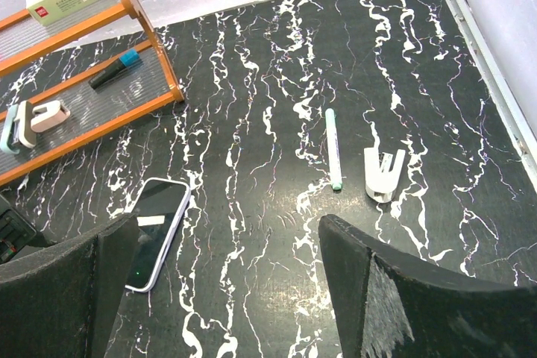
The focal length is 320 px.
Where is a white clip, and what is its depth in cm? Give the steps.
Pixel: (382, 178)
Opposite edges: (384, 153), (384, 202)
Size in the image = 202 - 153 = 49 px
Actual size ≈ 5.9 cm
Depth = focal length × actual size / size in the image = 320 × 5.9 / 49 = 38.5 cm
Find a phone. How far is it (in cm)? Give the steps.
Pixel: (165, 194)
Opposite edges: (126, 287), (170, 180)
Size in the image = √((170 - 126)² + (287 - 180)²) = 116 px
Actual size ≈ 14.9 cm
Depth = focal length × actual size / size in the image = 320 × 14.9 / 116 = 41.1 cm
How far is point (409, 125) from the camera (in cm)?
41.5
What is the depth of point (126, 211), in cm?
46.4
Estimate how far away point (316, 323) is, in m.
0.333
